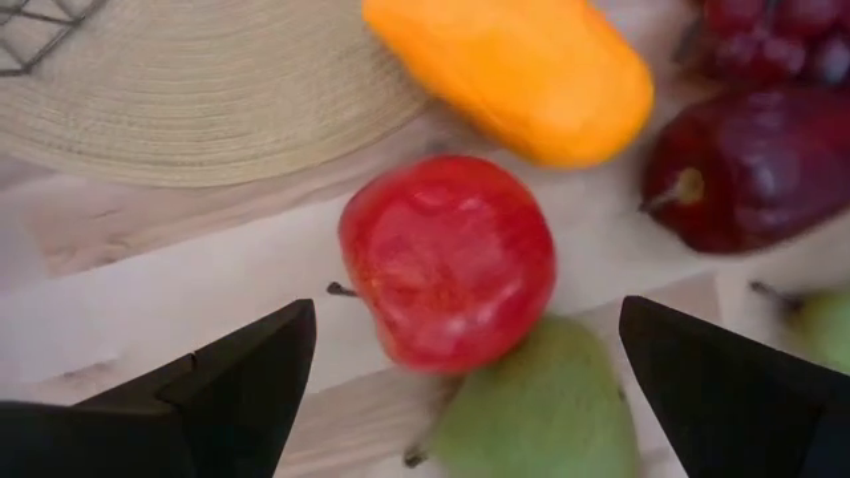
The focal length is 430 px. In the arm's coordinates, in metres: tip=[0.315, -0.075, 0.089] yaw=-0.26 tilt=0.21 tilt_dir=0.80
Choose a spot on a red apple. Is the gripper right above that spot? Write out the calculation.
Red apple: at (446, 237)
Going straight down, the gripper lands at: (455, 296)
Offset right in the image ≈ -0.001 m
Offset up in the image ≈ 0.017 m
Image right, in the arm's axes = (cos(yaw), sin(yaw)) = (cos(-0.26), sin(-0.26)) = (0.966, -0.257)
Image up, in the arm's axes = (-sin(yaw), cos(yaw)) = (0.257, 0.966)
Move = offset right × image right + offset up × image up = -0.001 × (0.966, -0.257) + 0.017 × (0.257, 0.966) = (0.003, 0.017) m
Goal = tip + move = (0.315, -0.075) + (0.003, 0.017) = (0.318, -0.058) m
Length of the move = √(0.003² + 0.017²) = 0.017 m
Lined up (within 0.02 m)? 0.017 < 0.02, so yes
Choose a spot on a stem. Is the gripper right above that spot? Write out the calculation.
Stem: at (340, 291)
Going straight down, the gripper lands at: (455, 296)
Offset right in the image ≈ -0.042 m
Offset up in the image ≈ -0.020 m
Image right, in the arm's axes = (cos(yaw), sin(yaw)) = (cos(-0.26), sin(-0.26)) = (0.966, -0.257)
Image up, in the arm's axes = (-sin(yaw), cos(yaw)) = (0.257, 0.966)
Move = offset right × image right + offset up × image up = -0.042 × (0.966, -0.257) + (-0.020) × (0.257, 0.966) = (-0.046, -0.009) m
Goal = tip + move = (0.315, -0.075) + (-0.046, -0.009) = (0.269, -0.084) m
Length of the move = √((-0.046)² + (-0.009)²) = 0.047 m
Lined up (within 0.02 m)? 0.047 ≥ 0.02, so no
